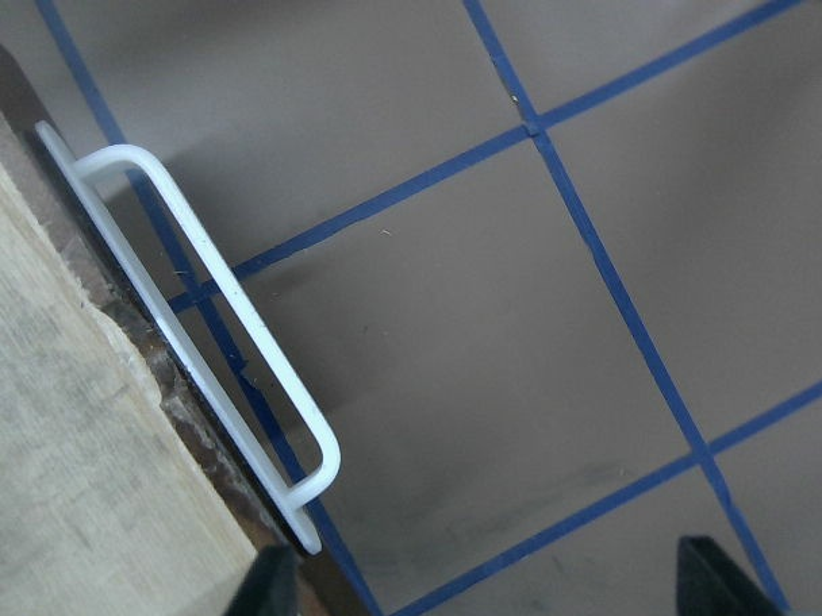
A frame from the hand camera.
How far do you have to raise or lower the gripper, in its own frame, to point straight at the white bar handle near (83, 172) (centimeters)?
up 11.1 centimeters

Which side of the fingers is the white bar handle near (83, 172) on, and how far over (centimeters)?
left 15.4 centimeters

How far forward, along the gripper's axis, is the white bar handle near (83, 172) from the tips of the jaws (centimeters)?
10.2 centimeters

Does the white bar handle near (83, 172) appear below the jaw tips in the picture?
no

